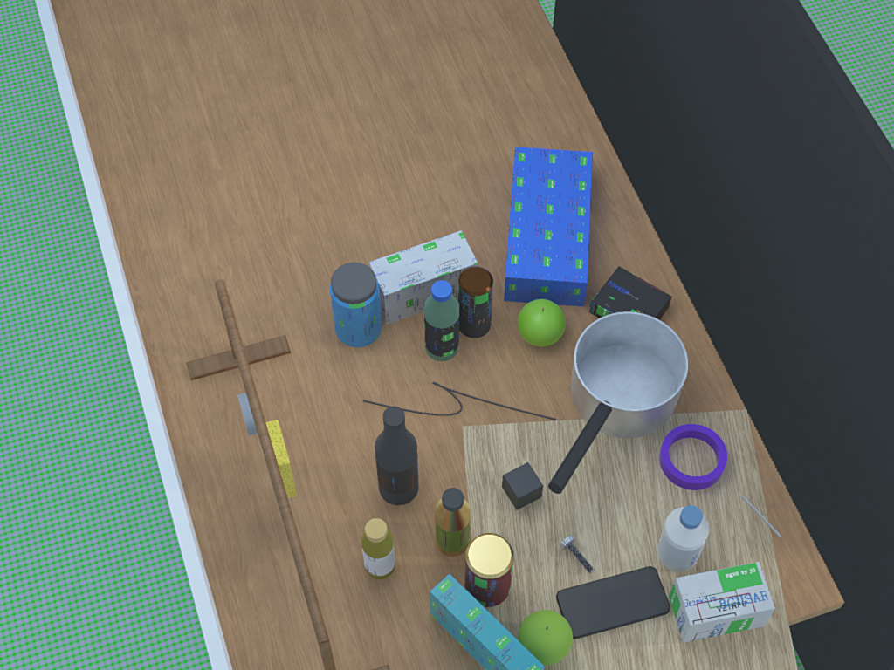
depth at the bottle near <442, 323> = 7.0 ft
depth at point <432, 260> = 7.3 ft
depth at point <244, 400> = 6.5 ft
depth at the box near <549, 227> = 7.4 ft
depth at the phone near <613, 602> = 6.6 ft
